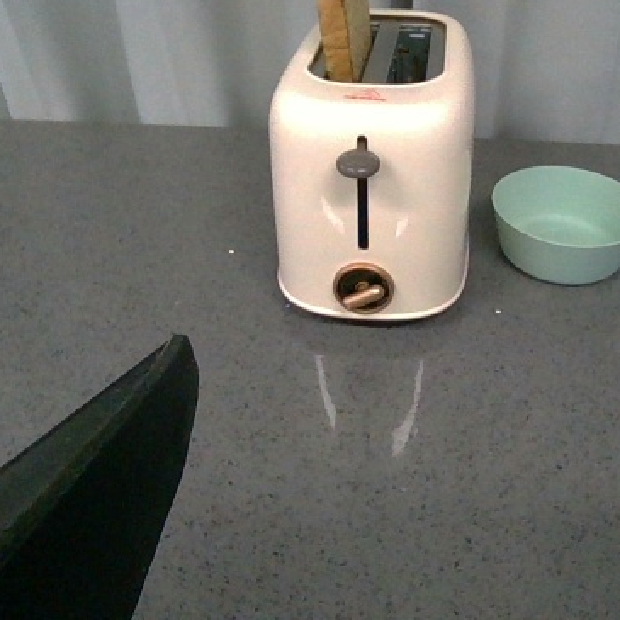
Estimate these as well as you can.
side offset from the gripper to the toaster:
Left: 24 millimeters
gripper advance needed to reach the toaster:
270 millimeters
